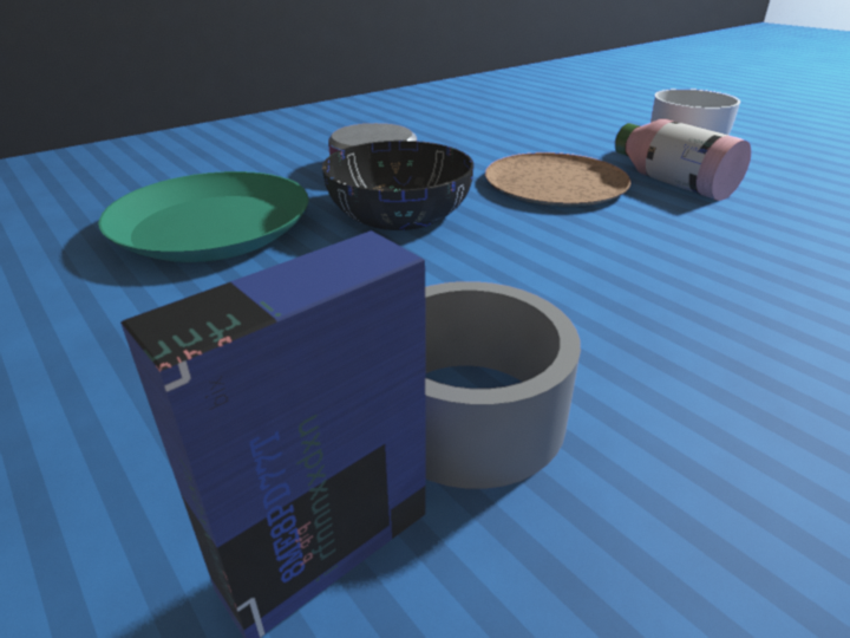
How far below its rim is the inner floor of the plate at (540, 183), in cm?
0.7

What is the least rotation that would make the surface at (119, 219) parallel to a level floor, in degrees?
43

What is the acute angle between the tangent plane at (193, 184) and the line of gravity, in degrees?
43

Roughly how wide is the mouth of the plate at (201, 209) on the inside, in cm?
15.2

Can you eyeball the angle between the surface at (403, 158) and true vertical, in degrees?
15

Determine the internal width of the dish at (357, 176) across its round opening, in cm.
11.8

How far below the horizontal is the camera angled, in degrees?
34

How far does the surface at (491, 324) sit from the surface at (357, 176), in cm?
26.7

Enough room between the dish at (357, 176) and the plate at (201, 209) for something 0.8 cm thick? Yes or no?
Yes.

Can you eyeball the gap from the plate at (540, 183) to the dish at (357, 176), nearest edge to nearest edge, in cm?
3.4

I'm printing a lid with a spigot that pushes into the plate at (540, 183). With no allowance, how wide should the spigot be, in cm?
12.9

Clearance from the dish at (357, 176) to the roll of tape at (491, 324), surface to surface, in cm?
14.5

